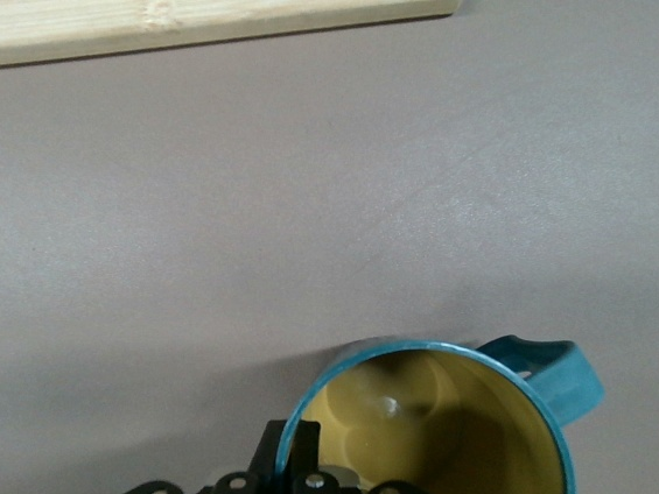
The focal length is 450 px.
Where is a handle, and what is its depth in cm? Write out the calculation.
Location: (565, 379)
Endpoints: (514, 335), (593, 408)
Apparent size = sqrt((593 - 514)^2 + (408 - 335)^2) = 108 px
True size ≈ 3.9 cm
Depth = focal length * true size / apparent size = 450 * 3.9 / 108 = 16.2 cm
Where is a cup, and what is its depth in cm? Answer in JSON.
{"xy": [461, 422], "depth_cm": 20.0}
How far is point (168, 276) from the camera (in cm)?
21.3
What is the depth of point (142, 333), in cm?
21.2
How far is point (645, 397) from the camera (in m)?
0.22
